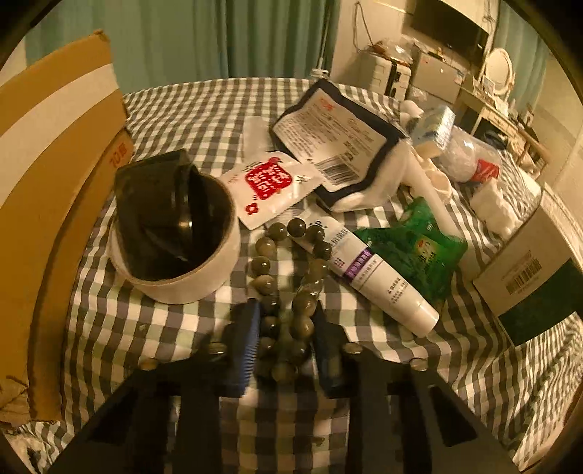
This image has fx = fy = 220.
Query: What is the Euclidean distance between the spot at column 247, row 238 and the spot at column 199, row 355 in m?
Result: about 0.076 m
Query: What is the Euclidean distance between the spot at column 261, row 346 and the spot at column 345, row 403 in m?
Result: about 0.050 m
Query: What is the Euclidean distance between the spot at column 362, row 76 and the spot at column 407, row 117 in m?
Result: about 1.480 m
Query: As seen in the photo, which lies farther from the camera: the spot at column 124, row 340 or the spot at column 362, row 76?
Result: the spot at column 362, row 76
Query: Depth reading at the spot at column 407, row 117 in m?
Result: about 0.229 m
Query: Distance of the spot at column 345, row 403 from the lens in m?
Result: about 0.086 m
